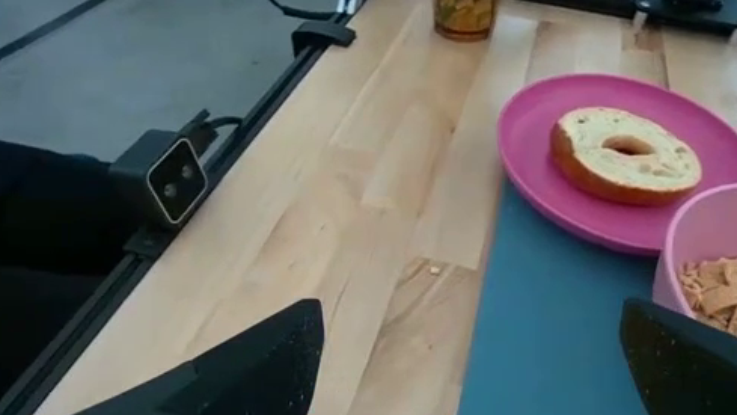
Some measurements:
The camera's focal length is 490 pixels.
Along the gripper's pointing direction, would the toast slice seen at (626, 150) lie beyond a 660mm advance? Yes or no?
no
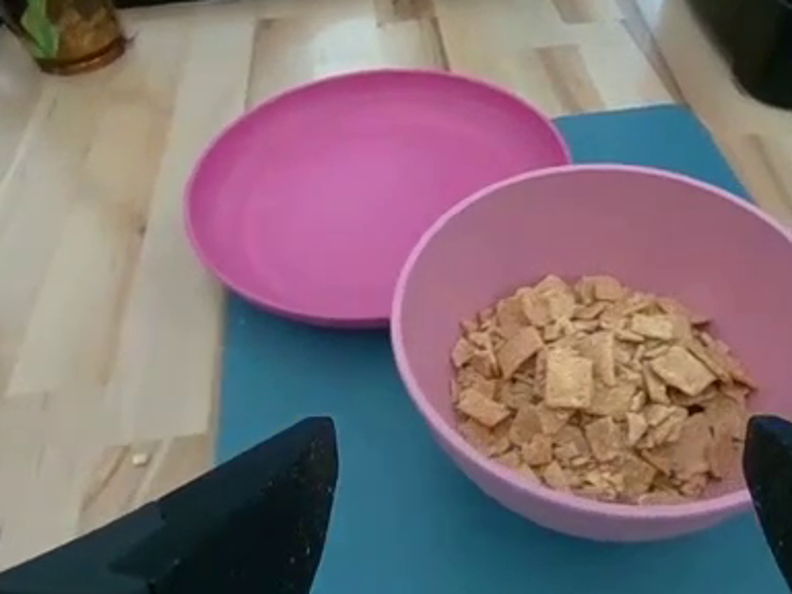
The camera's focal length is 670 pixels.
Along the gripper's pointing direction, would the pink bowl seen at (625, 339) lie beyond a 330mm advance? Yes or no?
no
